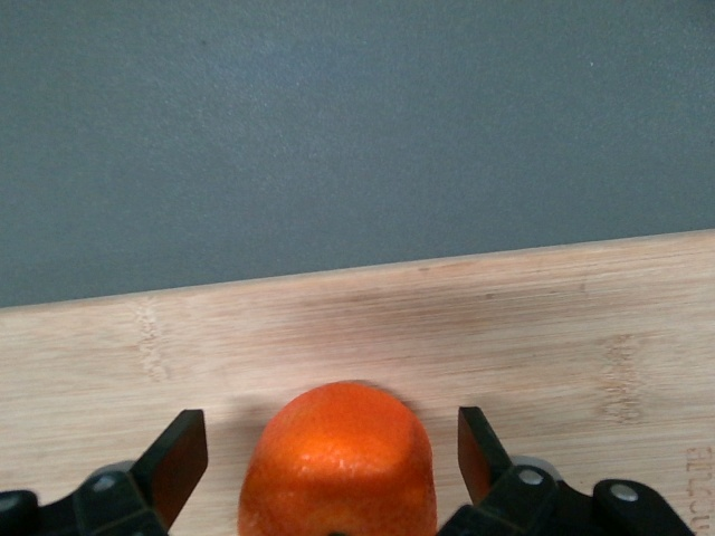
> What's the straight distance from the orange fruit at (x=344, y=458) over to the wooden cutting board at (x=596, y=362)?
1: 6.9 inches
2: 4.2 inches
2: 4.2 inches
